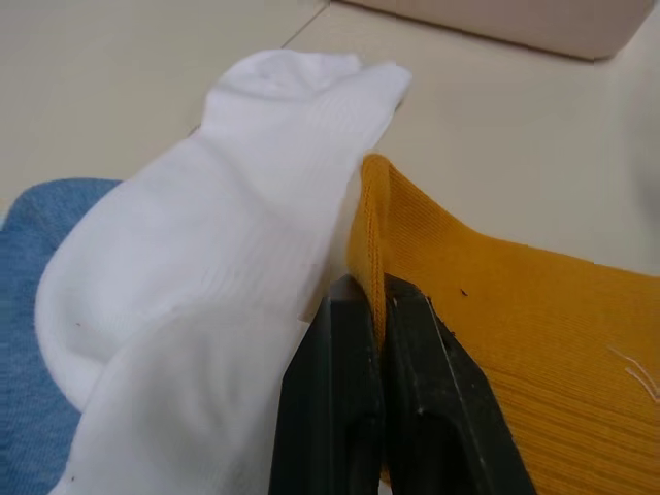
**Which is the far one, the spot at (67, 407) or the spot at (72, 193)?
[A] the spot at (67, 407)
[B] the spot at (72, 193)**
B

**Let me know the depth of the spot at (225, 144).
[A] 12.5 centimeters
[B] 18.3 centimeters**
B

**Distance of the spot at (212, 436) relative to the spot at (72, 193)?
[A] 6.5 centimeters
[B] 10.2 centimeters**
B

